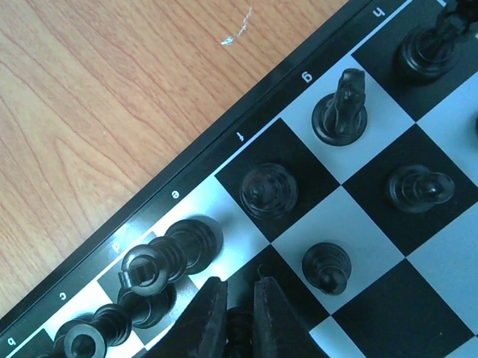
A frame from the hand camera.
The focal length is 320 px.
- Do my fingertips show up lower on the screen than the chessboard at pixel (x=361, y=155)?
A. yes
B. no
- A
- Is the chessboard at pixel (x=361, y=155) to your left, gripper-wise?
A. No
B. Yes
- A
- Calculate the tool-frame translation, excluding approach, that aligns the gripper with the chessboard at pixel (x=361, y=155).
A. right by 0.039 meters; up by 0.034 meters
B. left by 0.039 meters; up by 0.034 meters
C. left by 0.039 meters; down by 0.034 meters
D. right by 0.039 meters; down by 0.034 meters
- A
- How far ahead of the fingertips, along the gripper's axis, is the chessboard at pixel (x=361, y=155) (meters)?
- 0.029 meters
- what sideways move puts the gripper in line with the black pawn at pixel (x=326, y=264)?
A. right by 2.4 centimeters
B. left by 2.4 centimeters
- A
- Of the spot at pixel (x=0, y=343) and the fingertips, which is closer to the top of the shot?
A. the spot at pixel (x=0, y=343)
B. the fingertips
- B
